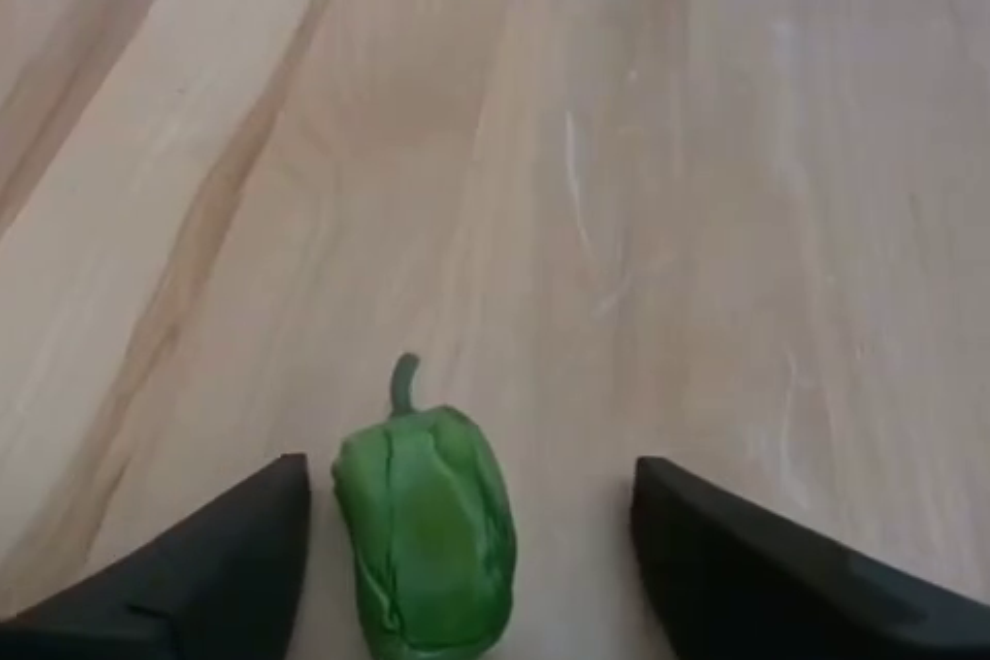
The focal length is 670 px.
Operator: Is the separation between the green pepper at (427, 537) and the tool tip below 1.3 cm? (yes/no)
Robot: no
